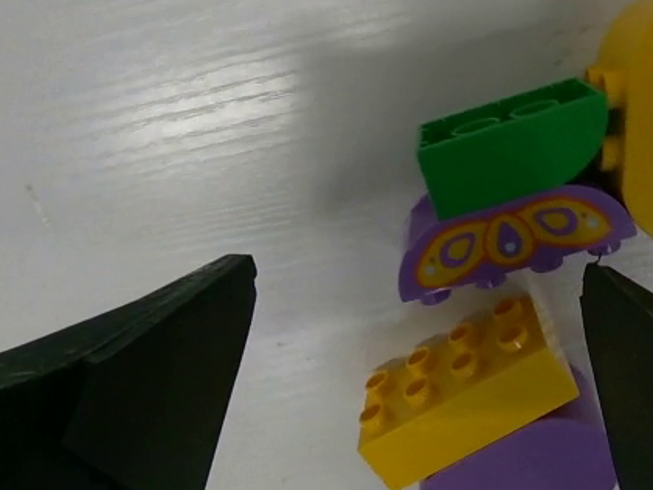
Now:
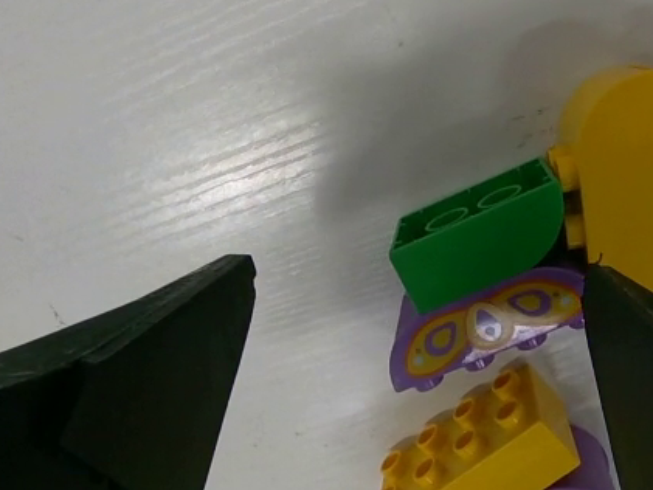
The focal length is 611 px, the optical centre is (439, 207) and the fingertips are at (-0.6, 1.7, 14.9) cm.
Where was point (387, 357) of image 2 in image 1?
[396, 263]
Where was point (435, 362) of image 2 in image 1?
[447, 274]
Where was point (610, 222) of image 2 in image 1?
[652, 146]
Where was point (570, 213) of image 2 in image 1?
[609, 132]
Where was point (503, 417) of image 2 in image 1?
[506, 341]
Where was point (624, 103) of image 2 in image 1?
out of view
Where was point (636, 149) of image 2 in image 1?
out of view
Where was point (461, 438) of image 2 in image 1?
[458, 359]
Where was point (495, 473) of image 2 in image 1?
[489, 399]
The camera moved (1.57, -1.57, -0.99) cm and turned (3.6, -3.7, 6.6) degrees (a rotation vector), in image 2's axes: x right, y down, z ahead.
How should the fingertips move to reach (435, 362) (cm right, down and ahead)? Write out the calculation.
Match in image 1: (447, 274)
Lens distortion: small
Without the rotation = (447, 274) rotated by (-3.6, 3.7, -6.6) degrees = (497, 310)
Disparity in x = 497 - 435 = 62 px
Pixels from centre = 497 - 439 = 58 px
Depth = (focal length × move right - pixels from centre × move ahead) / disparity = (611 × 1.57 - 58 × (-0.99)) / 62 = (959.27 - (-57.42)) / 62 = 1016.69 / 62 = 16.4 cm
Right of the camera = (x - centre x) × depth / focal length = (435 - 439) × 16.4 / 611 = -0.1 cm
Down from the camera = (y - centre y) × depth / focal length = (362 - 207) × 16.4 / 611 = 4.2 cm
Offset = (right, down, depth) - fingertips = (-0.1, 4.2, 16.4) - (-0.6, 1.7, 14.9) = (0.5, 2.5, 1.5) cm
If I closed now, would that point be between the fingertips? no
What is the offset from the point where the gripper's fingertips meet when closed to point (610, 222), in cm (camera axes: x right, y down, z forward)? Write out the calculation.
Match in image 1: (652, 146)
Lens distortion: small
Without the rotation = (652, 146) rotated by (-3.6, 3.7, -6.6) degrees = (689, 157)
Disparity in x = 689 - 610 = 79 px
Pixels from centre = 689 - 439 = 250 px
Depth = (focal length × move right - pixels from centre × move ahead) / disparity = (611 × 1.57 - 250 × (-0.99)) / 79 = (959.27 - (-247.5)) / 79 = 1206.77 / 79 = 15.3 cm
Right of the camera = (x - centre x) × depth / focal length = (610 - 439) × 15.3 / 611 = 4.3 cm
Down from the camera = (y - centre y) × depth / focal length = (222 - 207) × 15.3 / 611 = 0.4 cm
Offset = (right, down, depth) - fingertips = (4.3, 0.4, 15.3) - (-0.6, 1.7, 14.9) = (4.9, -1.3, 0.4) cm
If I closed now, would that point be between the fingertips? maybe
